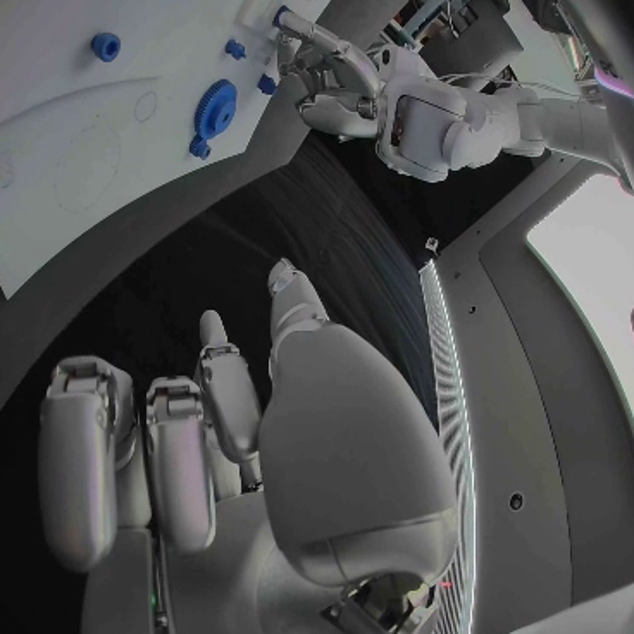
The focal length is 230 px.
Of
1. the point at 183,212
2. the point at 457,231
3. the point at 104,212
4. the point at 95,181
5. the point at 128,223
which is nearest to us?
the point at 95,181

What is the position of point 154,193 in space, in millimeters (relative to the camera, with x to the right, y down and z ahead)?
(-190, -128, 224)

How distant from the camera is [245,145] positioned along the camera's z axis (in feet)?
1.18

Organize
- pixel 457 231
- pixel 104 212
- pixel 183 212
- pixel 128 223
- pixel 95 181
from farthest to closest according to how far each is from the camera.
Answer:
pixel 457 231
pixel 183 212
pixel 128 223
pixel 104 212
pixel 95 181

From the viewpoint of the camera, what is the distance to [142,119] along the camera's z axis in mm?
132

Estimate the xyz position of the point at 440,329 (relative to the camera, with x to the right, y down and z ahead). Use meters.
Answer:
(1.221, 0.074, 2.157)

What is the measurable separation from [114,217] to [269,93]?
0.24 m

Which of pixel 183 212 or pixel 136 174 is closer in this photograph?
pixel 136 174

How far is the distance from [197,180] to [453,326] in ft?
7.55

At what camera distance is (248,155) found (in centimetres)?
42.8

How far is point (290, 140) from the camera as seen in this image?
0.60 metres

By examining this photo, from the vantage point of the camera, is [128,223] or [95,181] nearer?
[95,181]

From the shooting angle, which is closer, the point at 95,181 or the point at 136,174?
the point at 95,181

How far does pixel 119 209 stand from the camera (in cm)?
17.9

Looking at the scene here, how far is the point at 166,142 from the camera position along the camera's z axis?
0.18 metres

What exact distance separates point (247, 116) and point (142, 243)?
0.21m

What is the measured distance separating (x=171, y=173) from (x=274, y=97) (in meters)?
0.23

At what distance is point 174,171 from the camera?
0.22 m

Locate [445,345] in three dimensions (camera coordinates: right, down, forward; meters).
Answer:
(1.188, 0.178, 1.989)

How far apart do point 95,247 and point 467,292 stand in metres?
2.67

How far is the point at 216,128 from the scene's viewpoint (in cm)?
21.5

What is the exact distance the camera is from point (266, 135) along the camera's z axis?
431mm
